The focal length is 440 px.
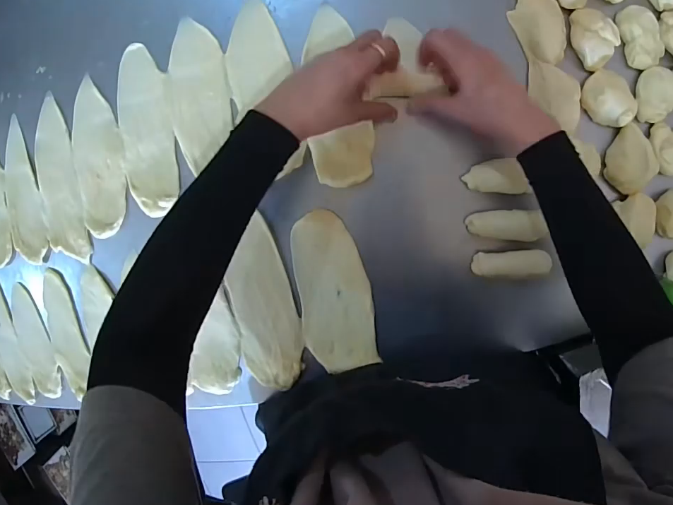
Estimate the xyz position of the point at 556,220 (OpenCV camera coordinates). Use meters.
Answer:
(0.183, -0.023, 0.330)

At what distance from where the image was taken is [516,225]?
1.369 ft

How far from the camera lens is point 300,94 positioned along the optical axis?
1.125 ft

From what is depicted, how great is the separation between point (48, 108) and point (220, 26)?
254mm

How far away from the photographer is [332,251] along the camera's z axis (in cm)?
45.1

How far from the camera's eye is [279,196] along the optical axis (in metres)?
0.450

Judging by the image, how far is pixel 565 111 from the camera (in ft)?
1.247

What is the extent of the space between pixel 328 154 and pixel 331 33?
12.6 cm

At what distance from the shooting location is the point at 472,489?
16.0 cm

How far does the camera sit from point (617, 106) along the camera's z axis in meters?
0.370

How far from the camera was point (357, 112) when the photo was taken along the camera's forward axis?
36.6cm

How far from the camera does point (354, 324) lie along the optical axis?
46.3 cm

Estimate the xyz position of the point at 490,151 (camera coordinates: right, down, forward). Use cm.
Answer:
(17.3, -11.3, 46.2)

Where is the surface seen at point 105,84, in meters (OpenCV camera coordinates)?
(-0.283, -0.183, 0.437)
